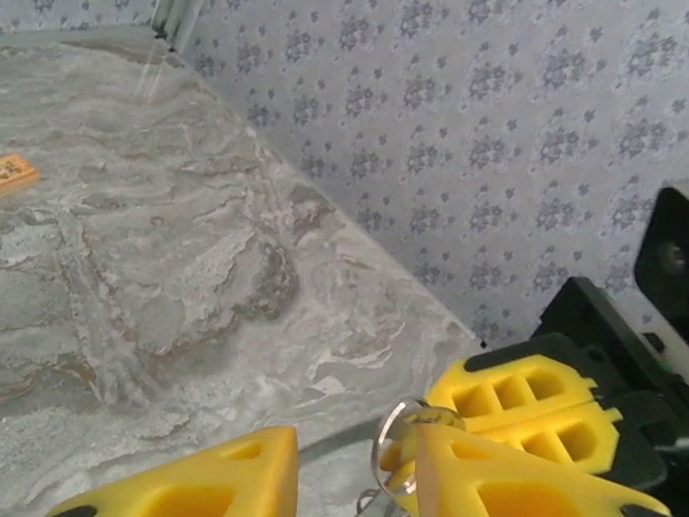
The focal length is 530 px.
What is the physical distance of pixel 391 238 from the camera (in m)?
0.780

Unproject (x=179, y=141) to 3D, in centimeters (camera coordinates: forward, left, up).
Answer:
(61.8, 19.4, 13.7)

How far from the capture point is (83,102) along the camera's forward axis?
574 millimetres

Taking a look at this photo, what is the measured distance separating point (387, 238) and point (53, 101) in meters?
0.457

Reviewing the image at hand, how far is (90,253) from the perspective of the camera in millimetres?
461

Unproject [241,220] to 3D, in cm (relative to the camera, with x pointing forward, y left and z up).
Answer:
(59.0, 11.5, 4.2)

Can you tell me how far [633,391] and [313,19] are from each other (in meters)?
0.663

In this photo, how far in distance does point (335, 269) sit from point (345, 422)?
192mm

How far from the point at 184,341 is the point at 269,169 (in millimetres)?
293

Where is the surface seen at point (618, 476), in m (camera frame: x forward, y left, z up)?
(0.138, -0.073, -0.058)

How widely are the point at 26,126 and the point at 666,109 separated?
66.1cm

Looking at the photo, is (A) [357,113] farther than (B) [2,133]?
Yes

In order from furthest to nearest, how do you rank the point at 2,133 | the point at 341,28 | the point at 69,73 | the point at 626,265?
the point at 341,28, the point at 626,265, the point at 69,73, the point at 2,133

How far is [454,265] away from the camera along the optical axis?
29.46 inches

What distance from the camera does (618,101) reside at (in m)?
0.579

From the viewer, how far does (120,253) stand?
1.568ft

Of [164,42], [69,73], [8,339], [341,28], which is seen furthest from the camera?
[164,42]

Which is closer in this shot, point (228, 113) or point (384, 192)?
point (228, 113)

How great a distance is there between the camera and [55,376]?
38.1 centimetres

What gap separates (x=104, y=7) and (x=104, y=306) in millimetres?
465

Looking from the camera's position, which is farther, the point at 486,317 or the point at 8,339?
the point at 486,317

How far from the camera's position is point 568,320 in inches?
7.67

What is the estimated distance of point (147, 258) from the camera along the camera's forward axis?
490mm
